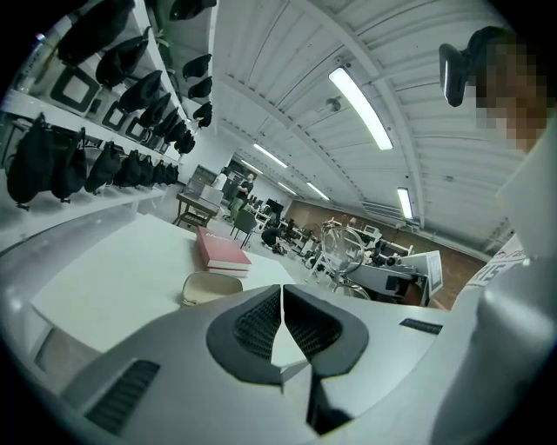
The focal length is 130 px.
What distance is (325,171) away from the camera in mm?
3772

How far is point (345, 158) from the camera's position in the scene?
2693mm

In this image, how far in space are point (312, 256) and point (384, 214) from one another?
262.7 centimetres

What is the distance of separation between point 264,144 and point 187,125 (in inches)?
136.32

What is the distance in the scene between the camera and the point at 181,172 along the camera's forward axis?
3.993 metres

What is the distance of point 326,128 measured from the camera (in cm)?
211.0

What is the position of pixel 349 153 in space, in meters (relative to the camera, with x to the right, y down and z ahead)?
(1.498, -1.454, 2.443)

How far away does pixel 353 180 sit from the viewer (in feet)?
10.888

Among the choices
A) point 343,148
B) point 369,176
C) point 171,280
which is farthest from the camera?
point 369,176

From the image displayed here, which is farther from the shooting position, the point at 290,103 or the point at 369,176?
the point at 369,176

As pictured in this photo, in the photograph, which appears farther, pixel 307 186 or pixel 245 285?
pixel 307 186

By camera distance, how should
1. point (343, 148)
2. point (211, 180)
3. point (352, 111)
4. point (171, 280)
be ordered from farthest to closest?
point (211, 180), point (343, 148), point (352, 111), point (171, 280)

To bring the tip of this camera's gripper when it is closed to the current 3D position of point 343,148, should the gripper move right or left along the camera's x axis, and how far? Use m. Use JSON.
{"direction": "right", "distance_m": 1.332}

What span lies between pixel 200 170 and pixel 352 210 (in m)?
5.761

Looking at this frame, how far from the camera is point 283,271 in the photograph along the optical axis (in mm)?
758

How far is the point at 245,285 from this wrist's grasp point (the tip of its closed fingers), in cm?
41.0

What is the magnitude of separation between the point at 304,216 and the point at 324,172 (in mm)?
1796

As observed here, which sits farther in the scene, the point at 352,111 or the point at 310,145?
the point at 310,145

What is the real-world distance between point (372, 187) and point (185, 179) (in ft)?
20.021

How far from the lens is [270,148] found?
13.372 ft

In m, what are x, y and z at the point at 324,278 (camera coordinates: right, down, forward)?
(1.198, 1.550, 3.257)

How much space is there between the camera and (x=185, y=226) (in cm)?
217.2

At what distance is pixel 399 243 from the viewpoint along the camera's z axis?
2.994 m

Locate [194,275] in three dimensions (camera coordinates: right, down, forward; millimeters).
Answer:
(-209, 136, 277)

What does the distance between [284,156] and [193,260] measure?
4485 mm

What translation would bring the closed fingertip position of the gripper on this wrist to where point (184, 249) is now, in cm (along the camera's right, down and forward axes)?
(-37.0, 5.8, 32.5)

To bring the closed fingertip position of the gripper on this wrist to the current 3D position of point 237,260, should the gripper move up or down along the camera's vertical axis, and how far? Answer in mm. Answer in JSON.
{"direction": "down", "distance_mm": 88}
